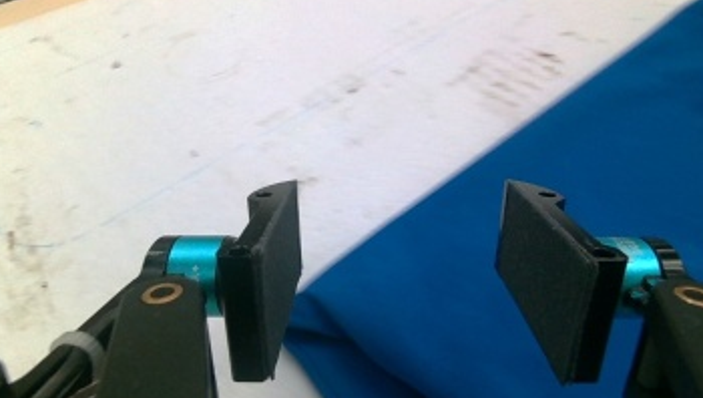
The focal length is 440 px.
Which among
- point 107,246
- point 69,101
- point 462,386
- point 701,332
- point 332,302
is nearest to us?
point 701,332

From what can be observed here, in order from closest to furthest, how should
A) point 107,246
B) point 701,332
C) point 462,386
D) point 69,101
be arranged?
point 701,332
point 462,386
point 107,246
point 69,101

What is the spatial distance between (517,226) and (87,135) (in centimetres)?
23.0

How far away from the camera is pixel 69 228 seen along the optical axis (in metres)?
0.200

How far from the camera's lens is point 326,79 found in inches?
10.34

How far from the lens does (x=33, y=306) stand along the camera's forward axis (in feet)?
0.581

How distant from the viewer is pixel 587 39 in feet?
0.930

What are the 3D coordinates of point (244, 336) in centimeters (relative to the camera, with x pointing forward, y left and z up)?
(8.1, 2.0, -2.6)

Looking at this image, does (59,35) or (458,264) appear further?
(59,35)

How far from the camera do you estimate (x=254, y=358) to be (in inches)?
3.22

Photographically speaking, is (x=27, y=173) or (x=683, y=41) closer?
(x=27, y=173)

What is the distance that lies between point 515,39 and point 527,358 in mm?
212

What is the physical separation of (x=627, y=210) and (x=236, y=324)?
7.46 inches

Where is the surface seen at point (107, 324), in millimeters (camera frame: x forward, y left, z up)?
(69, 39, -20)

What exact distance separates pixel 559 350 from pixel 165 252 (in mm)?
78

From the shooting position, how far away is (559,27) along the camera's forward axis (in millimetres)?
293

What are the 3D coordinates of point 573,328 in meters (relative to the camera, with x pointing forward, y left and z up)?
(0.076, -0.040, -0.023)

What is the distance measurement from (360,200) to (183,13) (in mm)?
209

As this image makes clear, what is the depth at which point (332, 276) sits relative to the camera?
0.583 feet

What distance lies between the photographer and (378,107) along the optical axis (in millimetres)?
246

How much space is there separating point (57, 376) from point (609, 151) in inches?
9.44

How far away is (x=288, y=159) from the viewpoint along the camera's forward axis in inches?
8.78

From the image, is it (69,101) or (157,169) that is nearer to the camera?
(157,169)
